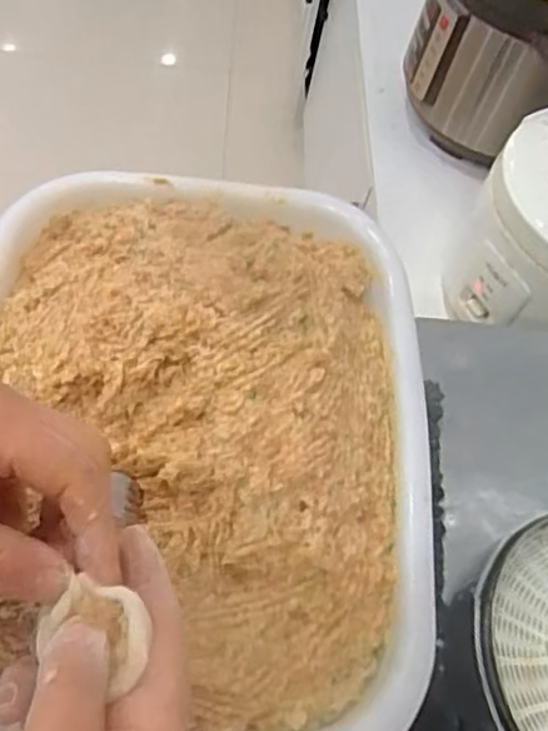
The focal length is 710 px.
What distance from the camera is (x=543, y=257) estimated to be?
728mm

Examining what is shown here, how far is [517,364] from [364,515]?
28.5 centimetres

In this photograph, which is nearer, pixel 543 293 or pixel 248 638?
pixel 248 638

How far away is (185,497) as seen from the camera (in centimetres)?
39.9

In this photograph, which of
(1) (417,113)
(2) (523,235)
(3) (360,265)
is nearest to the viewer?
(3) (360,265)

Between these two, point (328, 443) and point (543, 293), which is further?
point (543, 293)

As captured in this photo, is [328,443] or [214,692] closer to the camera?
[214,692]

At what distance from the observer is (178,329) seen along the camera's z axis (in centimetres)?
41.9

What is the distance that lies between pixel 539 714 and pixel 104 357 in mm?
338

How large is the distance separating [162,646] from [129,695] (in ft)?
0.060

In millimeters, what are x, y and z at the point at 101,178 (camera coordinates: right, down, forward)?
(-132, -143, 517)

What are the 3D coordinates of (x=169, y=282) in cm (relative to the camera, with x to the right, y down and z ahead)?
(-6.7, -5.4, 44.1)

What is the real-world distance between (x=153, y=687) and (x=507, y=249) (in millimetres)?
620

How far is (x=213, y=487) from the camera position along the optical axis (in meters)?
0.400

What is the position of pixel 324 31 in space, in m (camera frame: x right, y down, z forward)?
(0.116, -0.783, 1.596)

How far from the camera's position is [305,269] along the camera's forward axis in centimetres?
49.2

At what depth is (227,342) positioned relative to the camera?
0.423m

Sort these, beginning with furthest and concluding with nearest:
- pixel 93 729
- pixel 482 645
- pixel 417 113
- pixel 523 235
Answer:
pixel 417 113, pixel 523 235, pixel 482 645, pixel 93 729

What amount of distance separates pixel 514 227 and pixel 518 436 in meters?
0.231

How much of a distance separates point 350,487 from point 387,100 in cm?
87.6

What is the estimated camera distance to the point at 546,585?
505 millimetres

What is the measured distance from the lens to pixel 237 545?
389mm

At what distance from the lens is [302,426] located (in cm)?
41.7
